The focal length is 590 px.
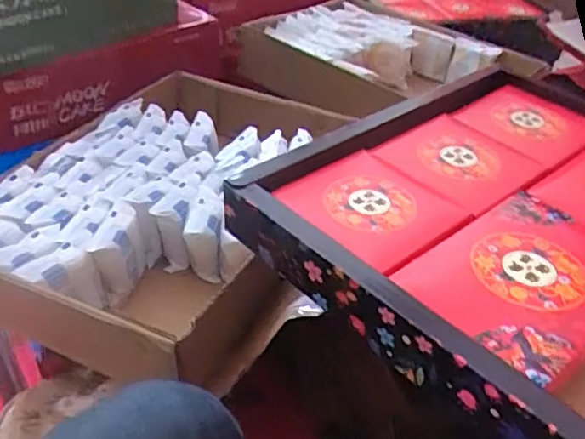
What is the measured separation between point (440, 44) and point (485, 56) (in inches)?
3.68

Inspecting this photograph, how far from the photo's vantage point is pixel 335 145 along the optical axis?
1.913 feet

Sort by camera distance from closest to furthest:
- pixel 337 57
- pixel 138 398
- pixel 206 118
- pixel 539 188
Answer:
1. pixel 138 398
2. pixel 539 188
3. pixel 206 118
4. pixel 337 57

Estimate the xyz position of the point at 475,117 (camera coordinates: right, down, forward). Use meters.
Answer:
(0.210, -0.117, 0.679)

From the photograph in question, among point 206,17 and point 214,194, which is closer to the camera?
point 214,194

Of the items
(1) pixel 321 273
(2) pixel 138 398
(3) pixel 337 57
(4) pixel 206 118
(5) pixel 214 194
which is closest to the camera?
(2) pixel 138 398

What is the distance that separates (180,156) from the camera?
0.748 m

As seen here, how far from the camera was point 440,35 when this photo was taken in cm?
116.5

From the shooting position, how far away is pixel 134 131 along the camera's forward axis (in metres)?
0.796

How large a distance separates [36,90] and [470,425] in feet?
2.412

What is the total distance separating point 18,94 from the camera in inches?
34.22

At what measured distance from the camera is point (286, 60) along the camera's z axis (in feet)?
3.440

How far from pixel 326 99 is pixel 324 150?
58.7cm

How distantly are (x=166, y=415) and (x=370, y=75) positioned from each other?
851 millimetres

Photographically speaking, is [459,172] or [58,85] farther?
[58,85]

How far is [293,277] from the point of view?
1.593 ft

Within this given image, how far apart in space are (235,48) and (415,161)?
2.439ft

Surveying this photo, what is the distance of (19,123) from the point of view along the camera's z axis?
88.2 cm

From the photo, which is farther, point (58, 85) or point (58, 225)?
point (58, 85)

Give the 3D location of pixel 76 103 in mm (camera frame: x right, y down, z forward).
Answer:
(-335, -180, 919)

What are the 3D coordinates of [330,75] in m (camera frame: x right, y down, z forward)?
(0.070, -0.267, 1.097)

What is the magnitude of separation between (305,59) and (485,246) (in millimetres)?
684

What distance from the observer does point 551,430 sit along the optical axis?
1.103 feet
